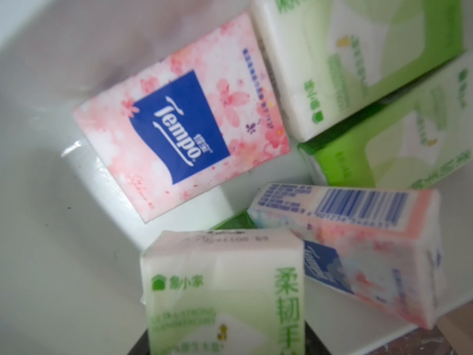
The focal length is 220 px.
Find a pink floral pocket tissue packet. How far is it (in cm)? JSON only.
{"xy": [182, 127], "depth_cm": 8.7}
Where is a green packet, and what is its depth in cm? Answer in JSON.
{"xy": [408, 140], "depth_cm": 9.8}
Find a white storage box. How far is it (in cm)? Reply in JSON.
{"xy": [37, 235], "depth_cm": 11.2}
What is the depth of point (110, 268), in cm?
14.1
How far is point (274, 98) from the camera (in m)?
0.087
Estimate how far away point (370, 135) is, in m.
0.096
